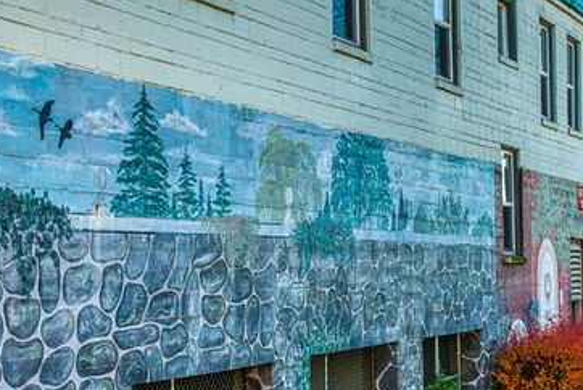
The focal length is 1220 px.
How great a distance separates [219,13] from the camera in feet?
38.0

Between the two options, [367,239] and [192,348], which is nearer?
[192,348]

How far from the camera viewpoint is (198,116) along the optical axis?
36.6 ft

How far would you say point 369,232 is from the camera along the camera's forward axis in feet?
48.3

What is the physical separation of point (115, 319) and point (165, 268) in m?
0.87

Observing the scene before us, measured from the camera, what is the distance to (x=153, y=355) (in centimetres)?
1034

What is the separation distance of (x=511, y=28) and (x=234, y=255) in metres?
10.4

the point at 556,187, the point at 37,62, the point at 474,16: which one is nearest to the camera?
the point at 37,62

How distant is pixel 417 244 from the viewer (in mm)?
16103

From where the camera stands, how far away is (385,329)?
1511 centimetres

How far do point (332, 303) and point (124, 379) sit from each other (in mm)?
4152

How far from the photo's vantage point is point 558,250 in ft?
72.7

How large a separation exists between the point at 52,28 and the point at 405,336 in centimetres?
775

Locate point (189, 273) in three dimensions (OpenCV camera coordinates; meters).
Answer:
(-0.91, 0.70, 10.90)

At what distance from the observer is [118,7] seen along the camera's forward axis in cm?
1016

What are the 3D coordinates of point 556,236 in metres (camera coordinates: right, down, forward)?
(4.83, 0.75, 22.06)

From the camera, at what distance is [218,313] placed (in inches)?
446

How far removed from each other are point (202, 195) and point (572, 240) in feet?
43.9

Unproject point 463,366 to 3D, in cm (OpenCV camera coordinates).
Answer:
(261, 261, 1842)

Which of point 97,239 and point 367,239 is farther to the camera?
point 367,239

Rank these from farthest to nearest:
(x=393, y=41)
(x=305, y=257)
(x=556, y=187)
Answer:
1. (x=556, y=187)
2. (x=393, y=41)
3. (x=305, y=257)

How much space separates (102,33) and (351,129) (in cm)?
492

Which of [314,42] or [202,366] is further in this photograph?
[314,42]
